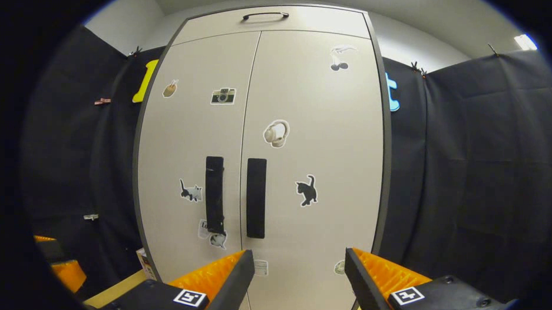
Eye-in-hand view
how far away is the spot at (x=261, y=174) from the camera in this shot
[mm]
Approximately 286 millimetres.

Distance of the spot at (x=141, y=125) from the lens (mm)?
Approximately 351 millimetres.

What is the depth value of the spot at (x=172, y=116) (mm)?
Approximately 342 millimetres.

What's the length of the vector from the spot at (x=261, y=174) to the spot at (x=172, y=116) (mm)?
Approximately 237 millimetres.

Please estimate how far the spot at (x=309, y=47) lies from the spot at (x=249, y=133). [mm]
Approximately 235 millimetres.

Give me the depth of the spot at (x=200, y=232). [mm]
Approximately 325 millimetres.

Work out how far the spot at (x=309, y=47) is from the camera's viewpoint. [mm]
Approximately 325 millimetres.

